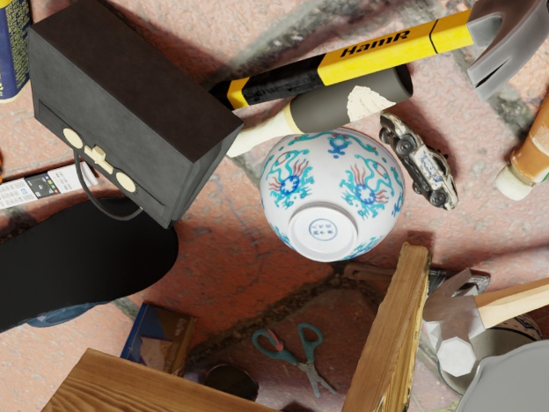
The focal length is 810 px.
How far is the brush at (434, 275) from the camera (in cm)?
84.8
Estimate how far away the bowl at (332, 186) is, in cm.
76.8
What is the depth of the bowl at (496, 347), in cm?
86.1
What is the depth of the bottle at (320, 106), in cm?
72.1
